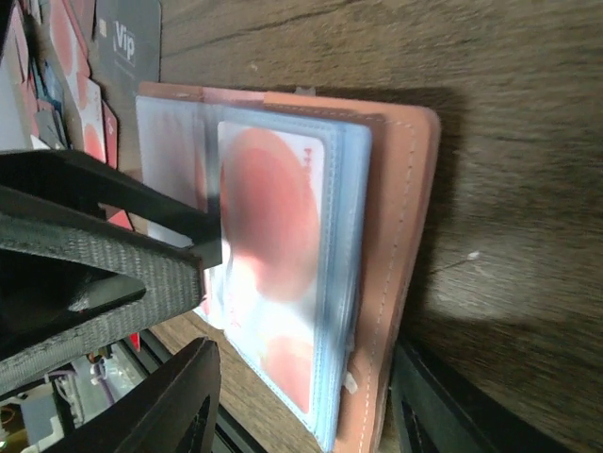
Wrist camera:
Q1. distance left right from fingers to the black card at column 128, row 24, in inches? Roughly is fine.
A1. Left 4 inches.

Q2. Please report the up or down distance, in the wrist camera image, between the gripper's pointing line and the black card at column 128, row 24. In inches, please. Roughly is fine.
A2. Up 3 inches.

Q3. The black card at column 128, row 24 — how far ahead of the fingertips along the approach axis, in inches? Roughly is fine.
A3. 5 inches.

